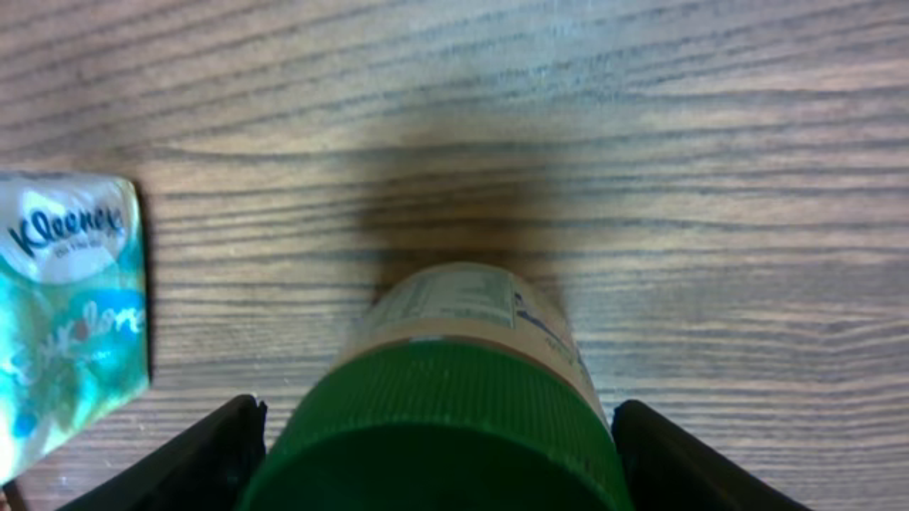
pre-approach end effector alignment for the green-lidded jar	Right 0.0 inches, up 1.0 inches.
the teal packet from gripper fingertips	4.3 inches.
